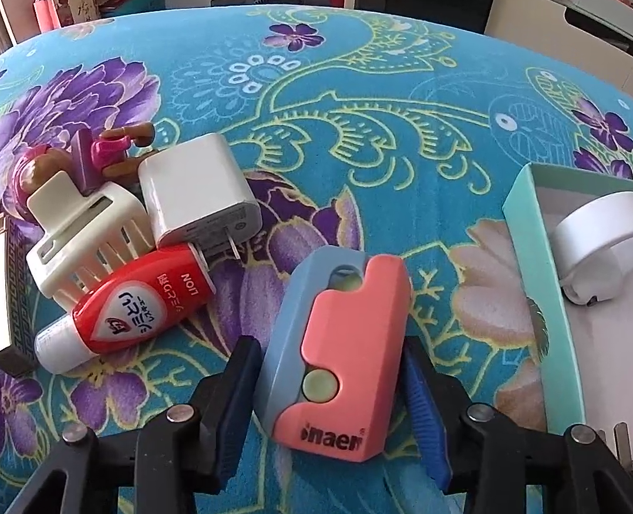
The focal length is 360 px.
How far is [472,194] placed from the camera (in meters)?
0.162

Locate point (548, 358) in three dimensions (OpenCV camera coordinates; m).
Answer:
(0.084, 0.037, 0.108)

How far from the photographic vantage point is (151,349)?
4.78 inches

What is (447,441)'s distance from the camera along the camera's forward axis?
6.9cm

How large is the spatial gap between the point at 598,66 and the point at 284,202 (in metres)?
1.432

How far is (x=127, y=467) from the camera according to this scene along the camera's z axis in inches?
2.51

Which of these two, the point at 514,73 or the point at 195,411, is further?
the point at 514,73

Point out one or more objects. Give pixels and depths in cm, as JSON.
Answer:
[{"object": "red-and-white tube", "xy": [134, 308], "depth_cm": 11.1}, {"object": "mint-rimmed tray", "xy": [521, 214], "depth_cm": 13.5}, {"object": "pink-and-blue case", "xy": [336, 349], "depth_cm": 10.5}]

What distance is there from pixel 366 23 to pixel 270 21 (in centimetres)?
7.7

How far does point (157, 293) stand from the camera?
0.373 feet

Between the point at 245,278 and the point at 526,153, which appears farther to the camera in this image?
the point at 526,153

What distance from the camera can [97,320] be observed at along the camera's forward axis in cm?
10.6

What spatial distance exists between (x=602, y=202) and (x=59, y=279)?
0.205 m

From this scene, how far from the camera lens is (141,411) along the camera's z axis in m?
0.108

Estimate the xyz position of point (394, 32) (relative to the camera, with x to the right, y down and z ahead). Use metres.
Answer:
(0.059, -0.174, 0.236)

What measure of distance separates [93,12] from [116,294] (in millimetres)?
1466

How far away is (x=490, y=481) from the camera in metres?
0.054

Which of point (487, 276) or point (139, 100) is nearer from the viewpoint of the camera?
point (487, 276)
